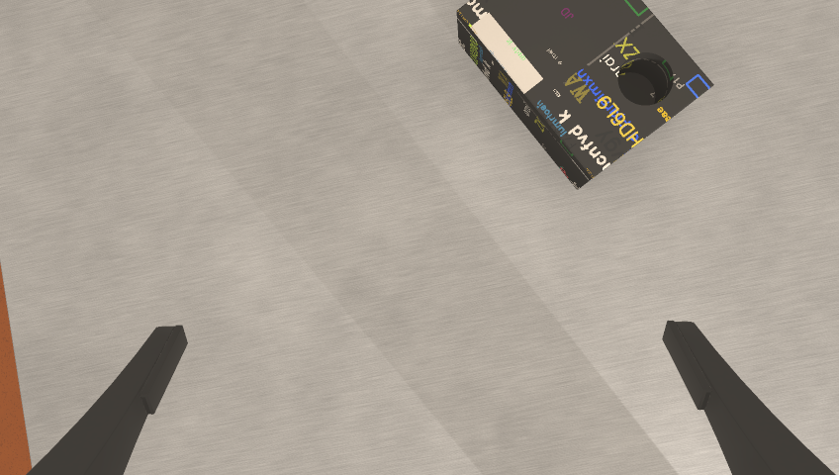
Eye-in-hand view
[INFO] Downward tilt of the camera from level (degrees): 84°
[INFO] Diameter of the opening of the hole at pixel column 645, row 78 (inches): 0.9 inches
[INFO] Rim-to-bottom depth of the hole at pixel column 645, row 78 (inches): 1.0 inches
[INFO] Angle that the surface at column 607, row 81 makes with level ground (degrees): 0°
